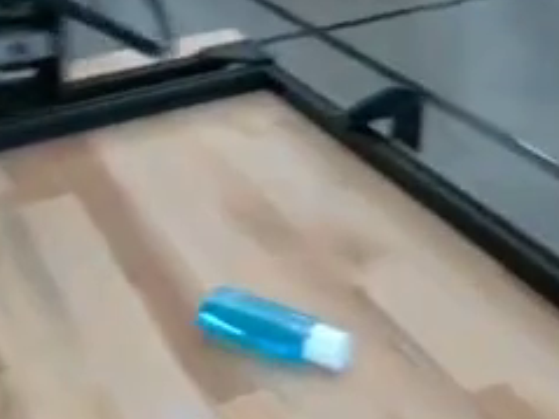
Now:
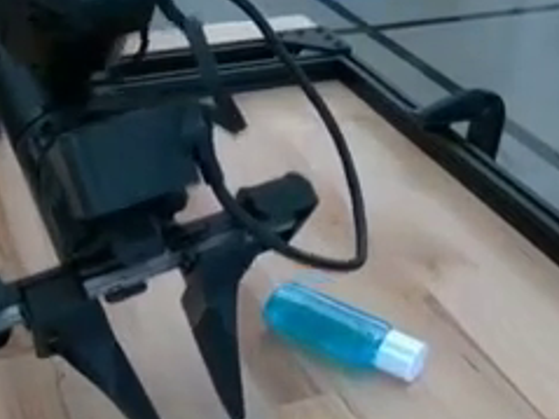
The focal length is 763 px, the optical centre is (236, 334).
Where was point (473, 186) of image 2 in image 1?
[399, 180]
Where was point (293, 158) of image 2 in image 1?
[221, 168]
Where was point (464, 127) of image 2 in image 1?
[384, 125]
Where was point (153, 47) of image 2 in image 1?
[85, 74]
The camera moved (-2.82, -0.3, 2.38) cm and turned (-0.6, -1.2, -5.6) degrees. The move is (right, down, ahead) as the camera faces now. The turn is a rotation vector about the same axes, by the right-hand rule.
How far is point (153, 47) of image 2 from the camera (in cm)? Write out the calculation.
In image 1: (85, 74)
Lens distortion: small
With the camera's turn undone = (85, 74) rotated by (0.6, 1.2, 5.6) degrees = (127, 53)
Disparity in x = 127 − 153 = -26 px
Pixels from centre = 127 − 236 = -109 px
Depth = (focal length × move right − pixels from centre × move ahead) / disparity = (763 × (-2.82) − (-109) × 2.38) / (-26) = (-2151.66 − (-259.42)) / (-26) = -1892.24 / (-26) = 72.8 cm
